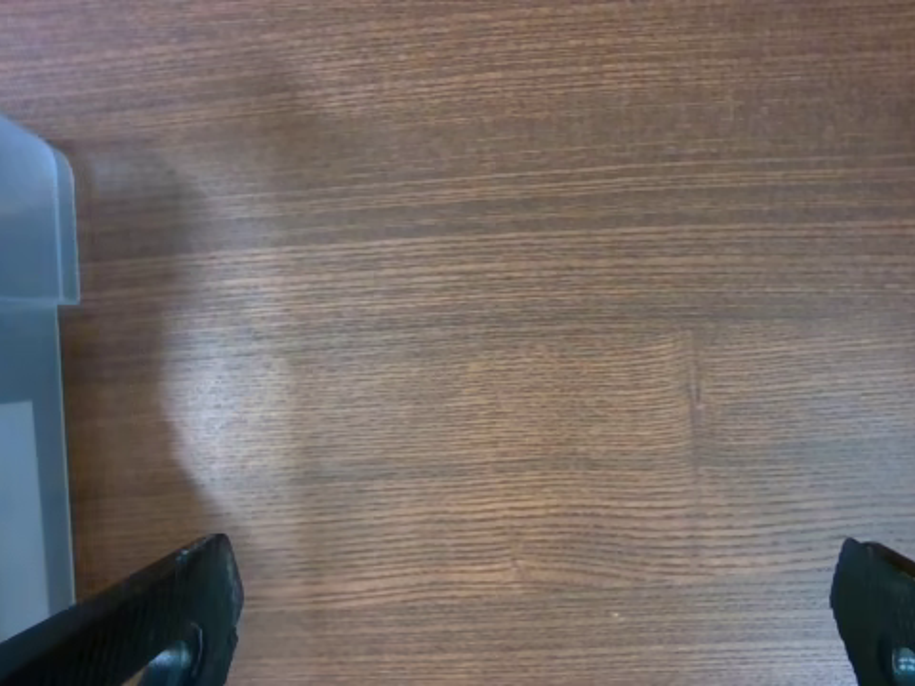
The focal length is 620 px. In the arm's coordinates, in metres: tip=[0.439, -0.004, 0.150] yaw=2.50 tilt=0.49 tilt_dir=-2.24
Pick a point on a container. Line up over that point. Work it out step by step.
Container: at (12, 231)
Where the gripper would land: (546, 451)
Offset right in the image ~ -0.200 m
Offset up in the image ~ 0.083 m
Image right, in the arm's axes = (cos(yaw), sin(yaw)) = (cos(2.50), sin(2.50)) = (-0.801, 0.598)
Image up, in the arm's axes = (-sin(yaw), cos(yaw)) = (-0.598, -0.801)
Move = offset right * image right + offset up * image up = -0.200 * (-0.801, 0.598) + 0.083 * (-0.598, -0.801) = (0.111, -0.186) m
New position = tip + move = (0.439, -0.004) + (0.111, -0.186) = (0.550, -0.190) m
Distance to move = sqrt(0.111**2 + (-0.186)**2) = 0.217 m
Lined up to begin with (within 0.02 m)? 0.217 >= 0.02, so no
